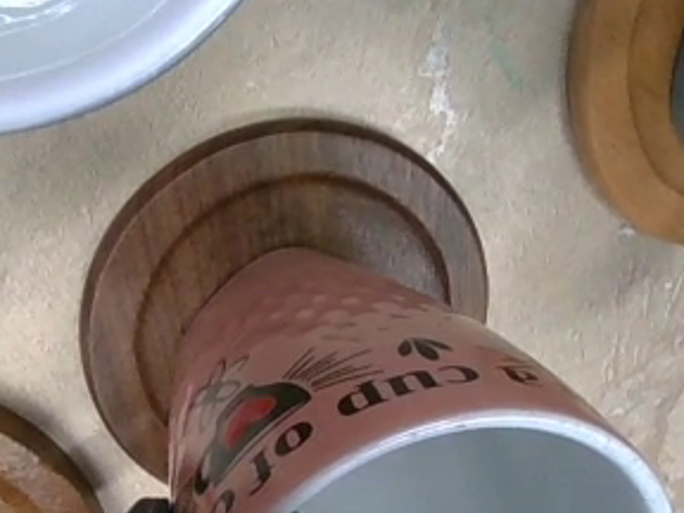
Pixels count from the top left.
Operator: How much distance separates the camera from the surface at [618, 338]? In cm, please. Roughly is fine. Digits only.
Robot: 23
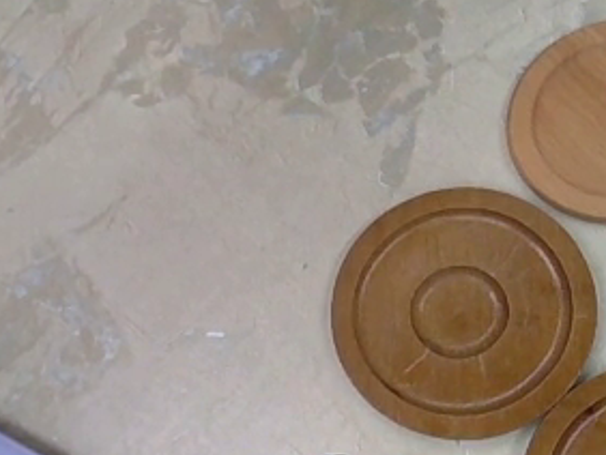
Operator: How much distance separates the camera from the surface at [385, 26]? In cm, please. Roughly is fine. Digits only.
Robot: 42
